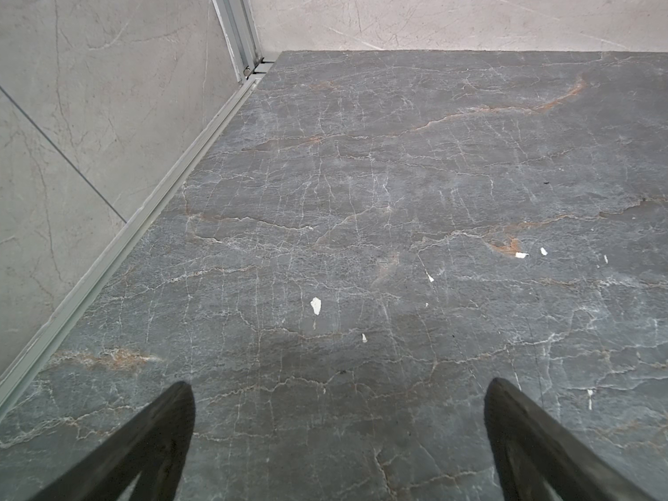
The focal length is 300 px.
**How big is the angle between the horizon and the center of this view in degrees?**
53°.

